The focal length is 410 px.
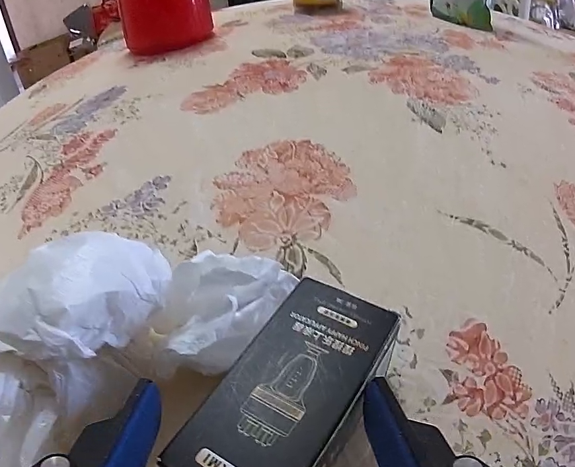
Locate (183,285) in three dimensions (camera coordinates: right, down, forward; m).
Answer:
(-0.038, 0.019, 0.146)

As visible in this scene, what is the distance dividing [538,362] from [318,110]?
0.261 meters

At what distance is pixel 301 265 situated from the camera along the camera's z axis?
20.7cm

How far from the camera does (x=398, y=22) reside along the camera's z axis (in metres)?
0.590

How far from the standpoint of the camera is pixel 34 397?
0.108m

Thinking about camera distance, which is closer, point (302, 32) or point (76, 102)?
point (76, 102)

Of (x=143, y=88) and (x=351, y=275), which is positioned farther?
(x=143, y=88)

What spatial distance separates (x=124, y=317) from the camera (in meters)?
0.123

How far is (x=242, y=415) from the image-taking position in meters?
0.108

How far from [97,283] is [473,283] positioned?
170mm

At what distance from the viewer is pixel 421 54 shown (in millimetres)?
458

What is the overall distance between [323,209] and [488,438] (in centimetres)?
15.3

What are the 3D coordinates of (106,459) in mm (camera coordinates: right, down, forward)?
(-39, 48, 71)

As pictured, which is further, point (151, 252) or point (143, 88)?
point (143, 88)

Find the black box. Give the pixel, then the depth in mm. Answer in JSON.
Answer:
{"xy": [284, 406], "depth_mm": 110}

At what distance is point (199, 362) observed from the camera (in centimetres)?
13.8

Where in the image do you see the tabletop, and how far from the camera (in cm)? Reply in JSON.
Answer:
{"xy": [459, 168], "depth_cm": 26.5}

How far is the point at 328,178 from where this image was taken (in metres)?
0.263

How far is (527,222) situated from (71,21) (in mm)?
4157
